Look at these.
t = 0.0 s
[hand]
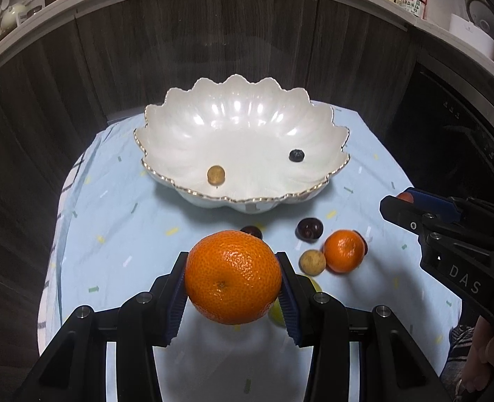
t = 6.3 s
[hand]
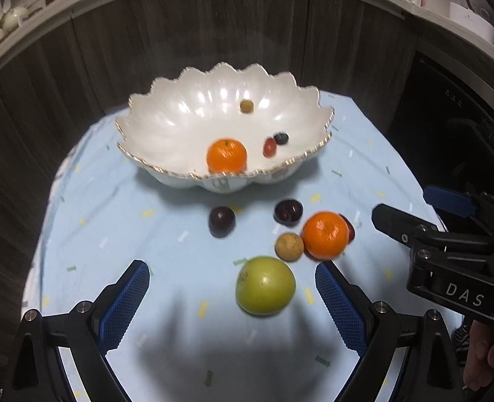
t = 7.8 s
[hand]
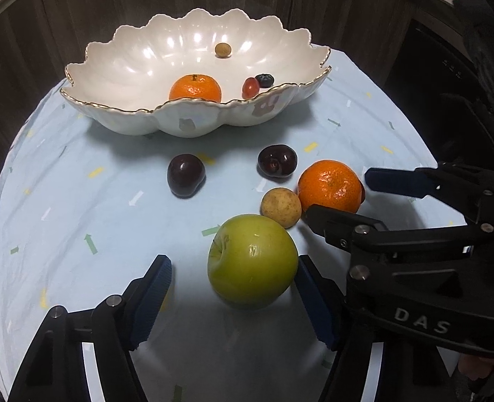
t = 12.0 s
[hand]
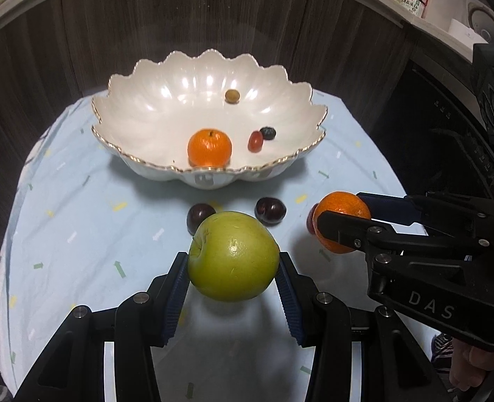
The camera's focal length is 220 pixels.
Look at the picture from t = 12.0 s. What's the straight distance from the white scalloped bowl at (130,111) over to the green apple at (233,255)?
about 0.258 m
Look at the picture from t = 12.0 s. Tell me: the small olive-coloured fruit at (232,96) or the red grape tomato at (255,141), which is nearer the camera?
the red grape tomato
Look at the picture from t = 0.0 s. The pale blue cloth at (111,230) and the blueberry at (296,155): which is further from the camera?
the blueberry
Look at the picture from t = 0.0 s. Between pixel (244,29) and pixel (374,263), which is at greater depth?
pixel (244,29)
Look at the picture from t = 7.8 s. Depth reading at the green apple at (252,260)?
about 0.093 m
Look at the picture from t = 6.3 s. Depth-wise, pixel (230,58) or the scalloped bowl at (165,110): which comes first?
the scalloped bowl at (165,110)
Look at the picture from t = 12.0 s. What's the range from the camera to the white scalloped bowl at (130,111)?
about 0.243 m
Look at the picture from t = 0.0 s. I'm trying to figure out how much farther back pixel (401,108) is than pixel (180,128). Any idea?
about 0.278 m
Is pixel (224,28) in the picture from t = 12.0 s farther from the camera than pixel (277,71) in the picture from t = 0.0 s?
no
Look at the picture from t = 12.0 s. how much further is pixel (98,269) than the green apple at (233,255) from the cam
about 0.060 m
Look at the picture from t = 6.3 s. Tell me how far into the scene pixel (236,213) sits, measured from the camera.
about 0.232 m
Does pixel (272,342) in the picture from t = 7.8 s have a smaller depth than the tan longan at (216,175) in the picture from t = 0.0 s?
yes
